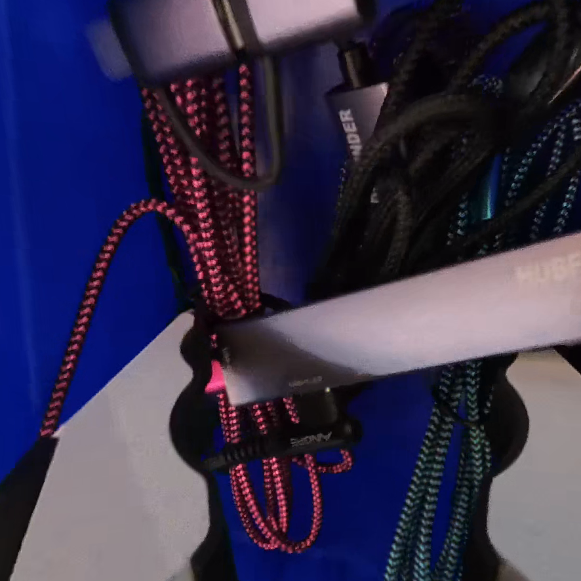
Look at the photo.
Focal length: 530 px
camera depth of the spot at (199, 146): 5in.
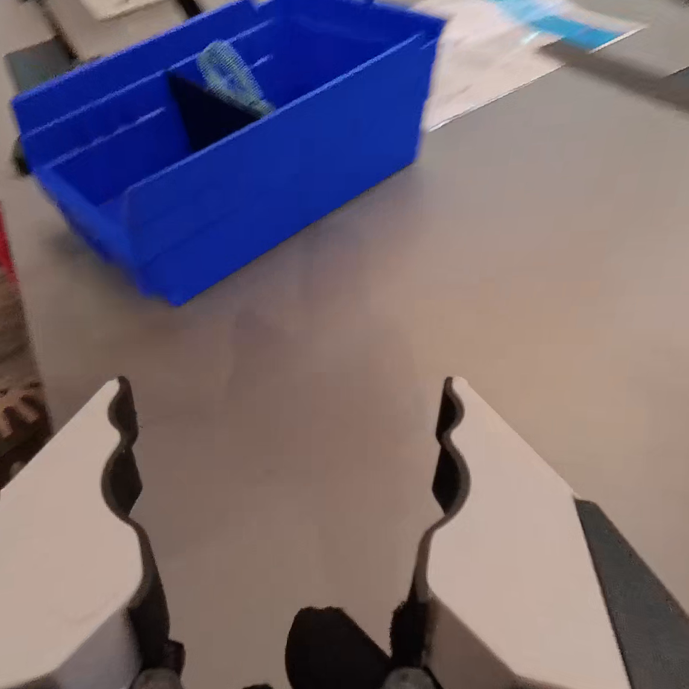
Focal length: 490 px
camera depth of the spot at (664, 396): 12in.
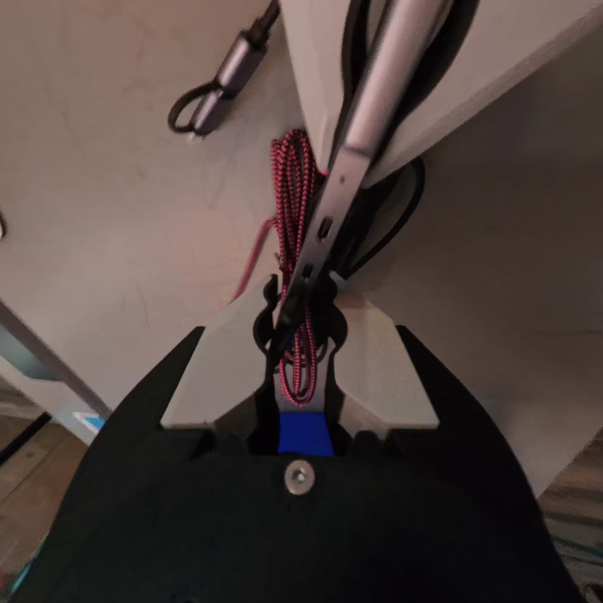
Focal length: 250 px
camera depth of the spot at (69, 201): 7in.
